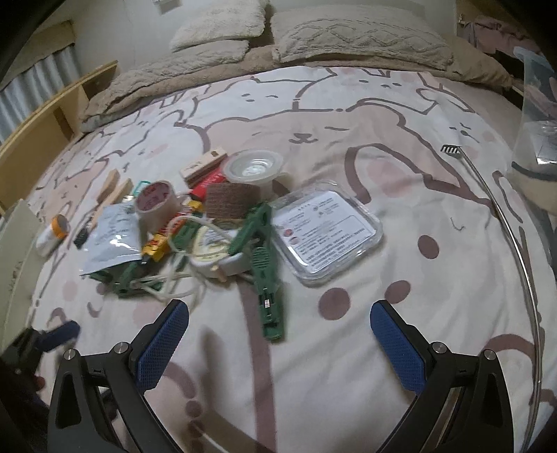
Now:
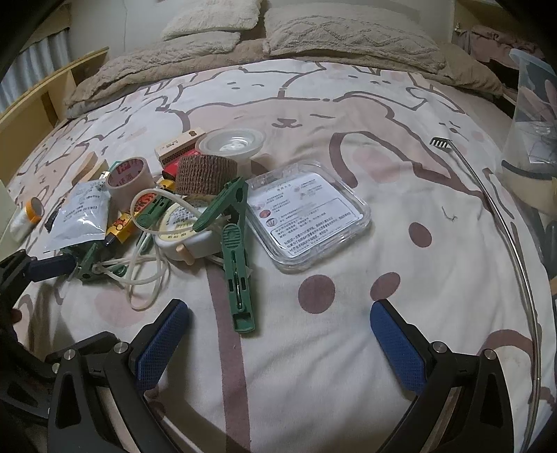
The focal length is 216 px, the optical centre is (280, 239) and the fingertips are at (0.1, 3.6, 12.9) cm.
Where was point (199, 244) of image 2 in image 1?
[231, 264]
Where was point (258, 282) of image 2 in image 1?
[284, 295]
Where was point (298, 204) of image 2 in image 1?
[317, 222]
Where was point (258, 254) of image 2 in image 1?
[283, 271]
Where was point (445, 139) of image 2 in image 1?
[455, 146]
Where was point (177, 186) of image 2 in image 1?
[207, 211]
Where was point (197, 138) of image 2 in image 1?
[219, 159]
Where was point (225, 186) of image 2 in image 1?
[251, 211]
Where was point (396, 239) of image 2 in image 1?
[406, 251]
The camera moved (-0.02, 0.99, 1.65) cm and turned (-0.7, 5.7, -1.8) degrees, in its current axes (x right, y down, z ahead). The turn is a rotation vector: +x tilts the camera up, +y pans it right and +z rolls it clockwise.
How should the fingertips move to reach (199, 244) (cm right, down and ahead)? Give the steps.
In image 1: (231, 264)
Lens distortion: small
Corrected for the turn = (231, 264) rotated by (0.7, -5.7, 1.8) degrees = (207, 260)
Disparity in y = 260 − 244 = 16 px
Pixels from centre = 260 − 239 = 21 px
Depth = (focal length × move down − pixels from centre × move ahead) ÷ disparity = (216 × 0.99 − 21 × 1.65) ÷ 16 = (213.84 − 34.65) ÷ 16 = 179.19 ÷ 16 = 11.2 cm
Right of the camera ≈ -4.4 cm
Down from the camera ≈ 0.2 cm
From the fingertips = (right, down, depth) − fingertips = (-4.4, 0.2, 11.2) − (0.1, 3.6, 12.9) = (-4.5, -3.4, -1.7) cm
If I closed now, would that point be between the fingertips? no
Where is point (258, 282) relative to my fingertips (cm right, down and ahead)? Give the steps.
In image 1: (284, 295)
Lens distortion: too large to triangulate
Estimated depth ≈ 11.4 cm
Right of the camera = (x − centre x) × depth ÷ focal length = (258 − 280) × 11.4 ÷ 216 = -1.2 cm
Down from the camera = (y − centre y) × depth ÷ focal length = (282 − 239) × 11.4 ÷ 216 = 2.3 cm
From the fingertips = (right, down, depth) − fingertips = (-1.2, 2.3, 11.4) − (0.1, 3.6, 12.9) = (-1.3, -1.3, -1.5) cm
If I closed now, would that point be between the fingertips? maybe
